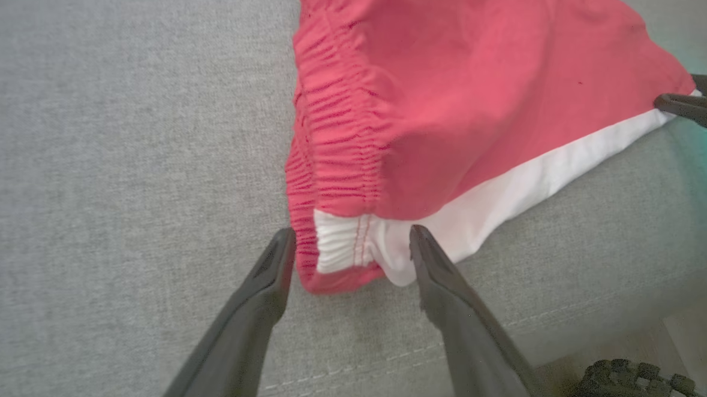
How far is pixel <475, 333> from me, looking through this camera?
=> ~64 mm
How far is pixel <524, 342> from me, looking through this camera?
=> ~136 mm
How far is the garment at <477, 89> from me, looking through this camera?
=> ~133 mm
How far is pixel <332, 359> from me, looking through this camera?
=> ~119 mm
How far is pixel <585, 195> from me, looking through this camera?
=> ~164 mm
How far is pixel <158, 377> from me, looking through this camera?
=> ~104 mm
